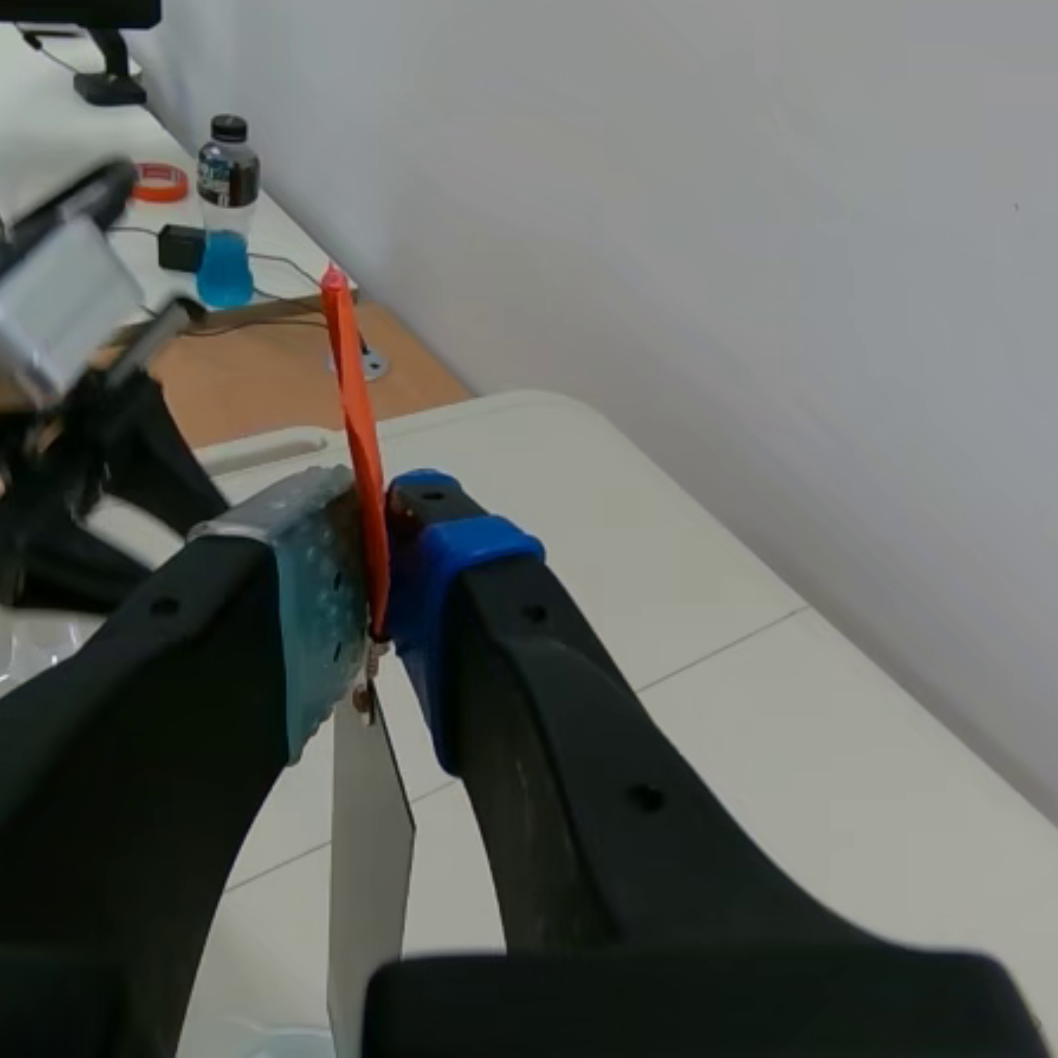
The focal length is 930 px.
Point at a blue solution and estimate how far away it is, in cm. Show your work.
Location: (223, 278)
Endpoints: (224, 233), (224, 308)
Size in the image = 308 - 233 = 75 px
Real size ≈ 9.0 cm
Depth = focal length * real size / size in the image = 930 * 9.0 / 75 = 111.6 cm
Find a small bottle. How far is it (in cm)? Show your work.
Location: (228, 164)
Endpoints: (226, 309), (230, 117)
Size in the image = sqrt((230 - 226)^2 + (309 - 117)^2) = 192 px
Real size ≈ 22.8 cm
Depth = focal length * real size / size in the image = 930 * 22.8 / 192 = 110.4 cm
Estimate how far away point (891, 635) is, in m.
0.715
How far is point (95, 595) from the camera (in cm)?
28.0
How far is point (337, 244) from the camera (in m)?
1.265
